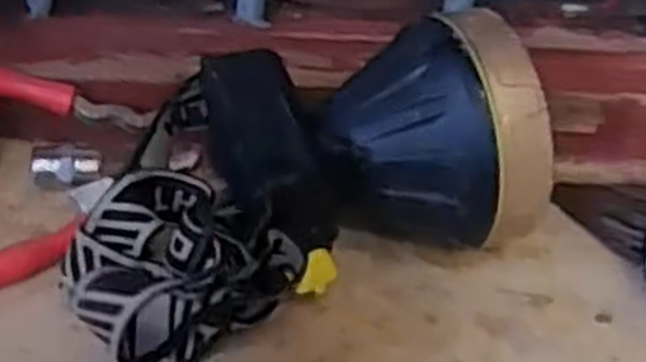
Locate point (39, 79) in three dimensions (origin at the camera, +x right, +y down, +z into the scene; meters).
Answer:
(-0.132, -0.048, 0.460)

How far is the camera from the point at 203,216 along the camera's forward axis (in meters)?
0.355

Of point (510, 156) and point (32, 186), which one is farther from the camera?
point (32, 186)

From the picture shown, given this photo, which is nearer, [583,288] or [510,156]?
[510,156]

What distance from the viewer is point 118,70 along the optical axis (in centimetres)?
47.1

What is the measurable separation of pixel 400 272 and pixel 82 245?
0.471 feet

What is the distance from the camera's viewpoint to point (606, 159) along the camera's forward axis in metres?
0.515

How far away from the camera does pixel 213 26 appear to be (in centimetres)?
48.9

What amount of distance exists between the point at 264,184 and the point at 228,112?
0.054 metres

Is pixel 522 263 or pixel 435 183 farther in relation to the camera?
pixel 522 263

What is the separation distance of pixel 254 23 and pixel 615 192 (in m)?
0.186

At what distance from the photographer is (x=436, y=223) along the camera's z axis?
41.8 centimetres

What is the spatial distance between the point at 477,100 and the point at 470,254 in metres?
0.088

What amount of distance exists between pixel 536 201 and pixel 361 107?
77mm

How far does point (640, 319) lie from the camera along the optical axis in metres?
0.429

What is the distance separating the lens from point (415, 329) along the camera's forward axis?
0.409 meters

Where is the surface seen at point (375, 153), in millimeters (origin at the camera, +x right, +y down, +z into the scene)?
(20, -11, 401)

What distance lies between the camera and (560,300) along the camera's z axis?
43.4cm

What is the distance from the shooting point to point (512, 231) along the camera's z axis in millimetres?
410

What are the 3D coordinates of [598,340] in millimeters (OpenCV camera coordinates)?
(109, 64, 417)

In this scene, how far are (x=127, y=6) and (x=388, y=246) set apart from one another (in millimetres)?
180
